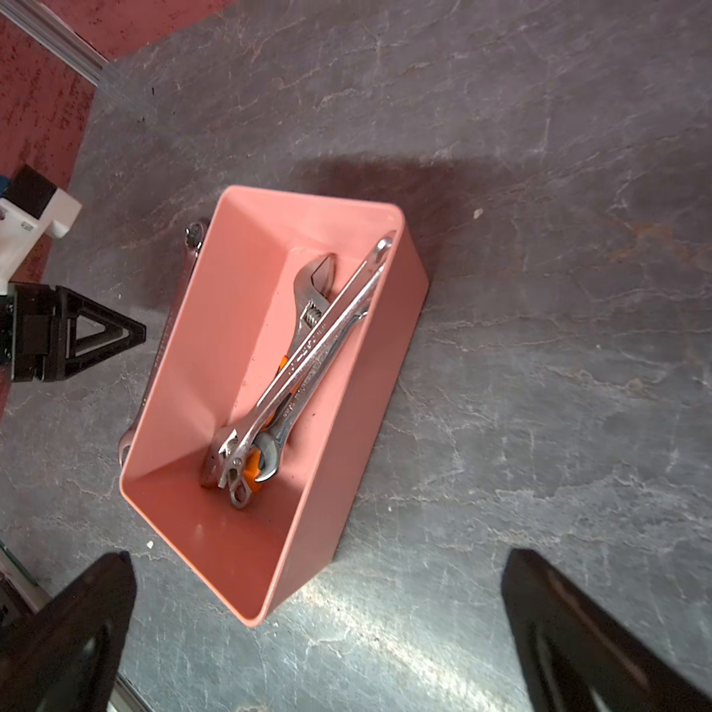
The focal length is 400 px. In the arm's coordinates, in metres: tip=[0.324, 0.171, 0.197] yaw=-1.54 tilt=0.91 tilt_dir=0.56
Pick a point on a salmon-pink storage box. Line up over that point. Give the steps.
Salmon-pink storage box: pixel (257, 550)
Spot straight below the gripper: (479, 517)
Gap right in the image ≈ -0.146 m
Gap up in the image ≈ -0.028 m
Image right, in the arm's axes = (cos(yaw), sin(yaw)) = (cos(-1.54), sin(-1.54)) = (0.031, -1.000)
Image up, in the arm's axes = (-sin(yaw), cos(yaw)) = (1.000, 0.031)
Move = gap right × image right + gap up × image up = -0.146 × (0.031, -1.000) + (-0.028) × (1.000, 0.031) = (-0.033, 0.145) m
Goal = tip + move = (0.324, 0.171) + (-0.033, 0.145) = (0.291, 0.316) m
Distance to move = √((-0.033)² + 0.145²) = 0.149 m
Lined up before the move (within 0.02 m)? 0.149 ≥ 0.02, so no
